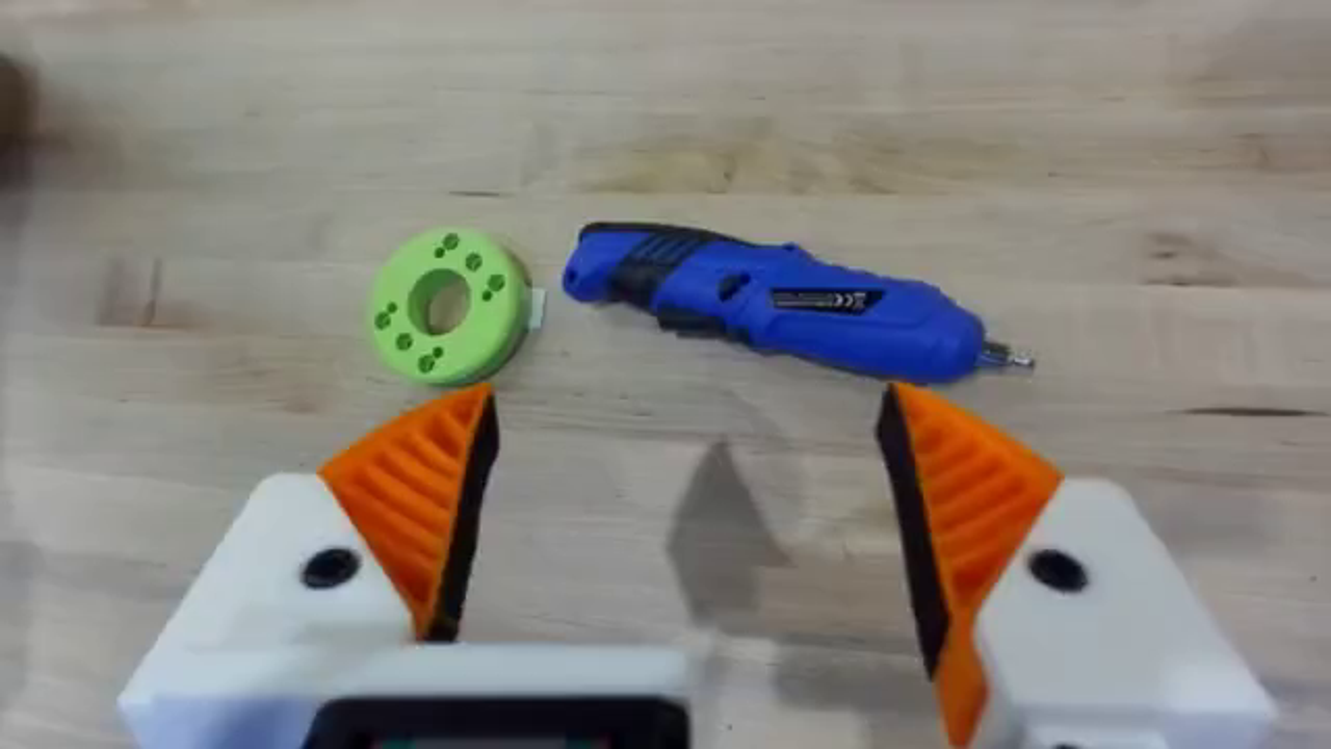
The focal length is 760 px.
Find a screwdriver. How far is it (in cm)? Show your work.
Position in the image: (780, 313)
Edge pixels: (572, 252), (1008, 349)
Span in the image = sqrt((1008 - 572)**2 + (349 - 252)**2) = 447 px
Actual span ~ 21.9 cm
Distance from the camera = focal length * actual span / span in the image = 760 * 21.9 / 447 = 37.2 cm
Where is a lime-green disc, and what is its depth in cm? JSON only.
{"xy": [444, 308], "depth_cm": 43.1}
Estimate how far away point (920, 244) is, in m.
0.387
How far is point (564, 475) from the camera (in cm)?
40.1
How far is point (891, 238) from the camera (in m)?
0.391
